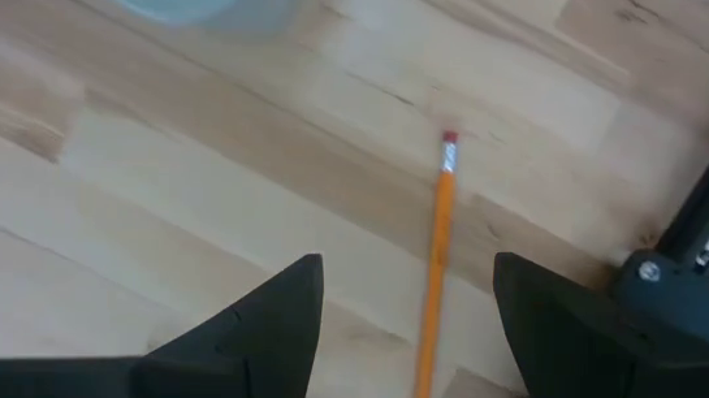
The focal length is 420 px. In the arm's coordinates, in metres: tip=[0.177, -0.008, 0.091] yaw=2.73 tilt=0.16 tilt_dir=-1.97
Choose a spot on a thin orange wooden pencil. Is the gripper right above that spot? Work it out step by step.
Thin orange wooden pencil: at (446, 185)
Going straight down, the gripper lands at: (389, 191)
Gap right in the picture ≈ 0.029 m
Gap up in the picture ≈ 0.004 m
Picture right, in the arm's axes = (cos(yaw), sin(yaw)) = (cos(2.73), sin(2.73)) = (-0.916, 0.400)
Picture up, in the arm's axes = (-sin(yaw), cos(yaw)) = (-0.400, -0.916)
Move = gap right × picture right + gap up × picture up = 0.029 × (-0.916, 0.400) + 0.004 × (-0.400, -0.916) = (-0.028, 0.008) m
Goal = tip + move = (0.177, -0.008) + (-0.028, 0.008) = (0.149, 0.000) m
Length of the move = √((-0.028)² + 0.008²) = 0.029 m
Lined up (within 0.02 m)? 0.029 ≥ 0.02, so no
